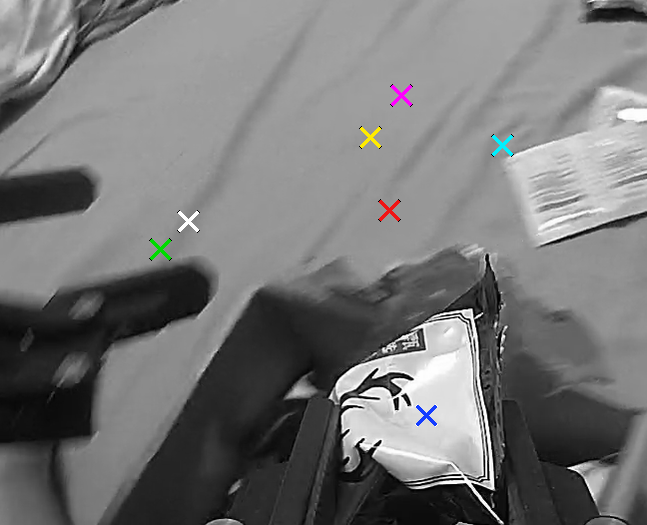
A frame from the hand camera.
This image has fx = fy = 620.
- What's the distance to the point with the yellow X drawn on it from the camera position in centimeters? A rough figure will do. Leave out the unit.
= 43
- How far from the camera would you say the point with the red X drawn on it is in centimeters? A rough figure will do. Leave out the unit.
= 38
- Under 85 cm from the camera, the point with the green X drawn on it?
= Yes.
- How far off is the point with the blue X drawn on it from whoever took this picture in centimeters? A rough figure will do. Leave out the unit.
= 10
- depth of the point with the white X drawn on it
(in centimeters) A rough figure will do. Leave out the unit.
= 44
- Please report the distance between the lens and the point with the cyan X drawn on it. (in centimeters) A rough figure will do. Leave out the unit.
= 38
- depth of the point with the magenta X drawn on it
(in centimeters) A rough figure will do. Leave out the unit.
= 45
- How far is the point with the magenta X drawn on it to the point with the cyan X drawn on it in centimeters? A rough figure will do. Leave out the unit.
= 11
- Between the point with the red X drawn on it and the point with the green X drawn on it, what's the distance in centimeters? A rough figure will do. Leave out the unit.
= 17
